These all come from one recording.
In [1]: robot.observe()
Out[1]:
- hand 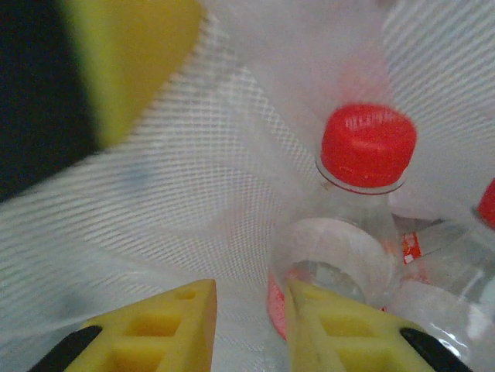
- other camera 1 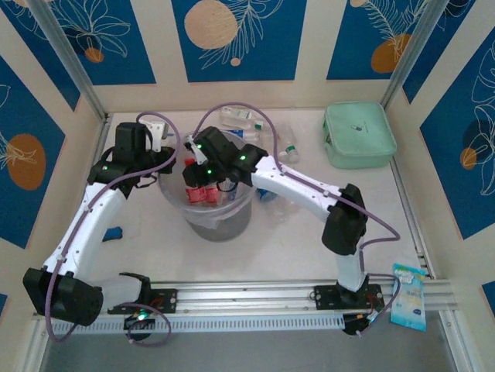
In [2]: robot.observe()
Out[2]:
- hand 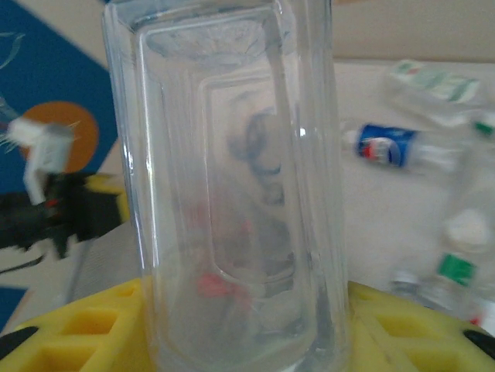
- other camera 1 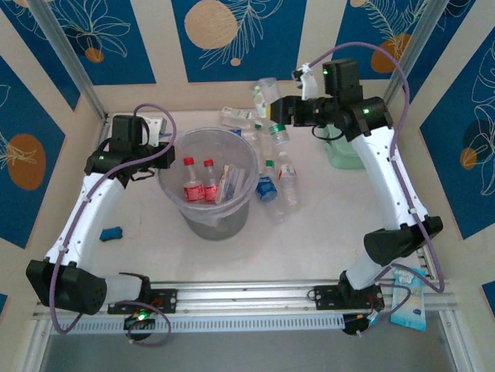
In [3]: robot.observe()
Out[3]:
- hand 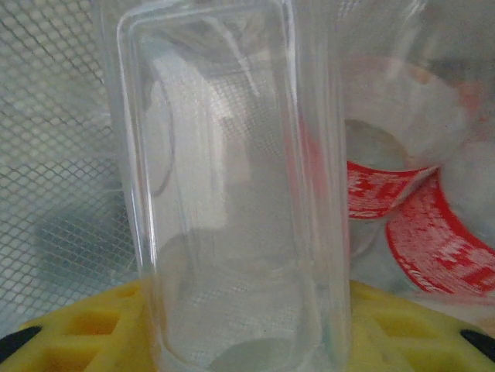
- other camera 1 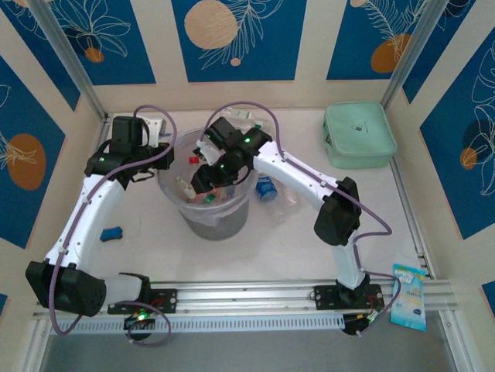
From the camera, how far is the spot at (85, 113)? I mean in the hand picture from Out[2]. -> The camera sees the spot at (85, 113) at a depth of 68 cm.
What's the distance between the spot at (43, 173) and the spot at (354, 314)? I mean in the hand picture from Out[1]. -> The estimated distance from the spot at (354, 314) to the spot at (43, 173) is 8 cm.
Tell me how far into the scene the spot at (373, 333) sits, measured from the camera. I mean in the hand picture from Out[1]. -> From the look of it, the spot at (373, 333) is 6 cm from the camera.
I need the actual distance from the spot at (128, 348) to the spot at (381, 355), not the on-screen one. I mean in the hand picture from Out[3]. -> The segment joining the spot at (128, 348) and the spot at (381, 355) has a length of 5 cm.
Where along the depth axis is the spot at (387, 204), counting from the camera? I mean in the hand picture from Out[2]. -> The depth at the spot at (387, 204) is 46 cm.
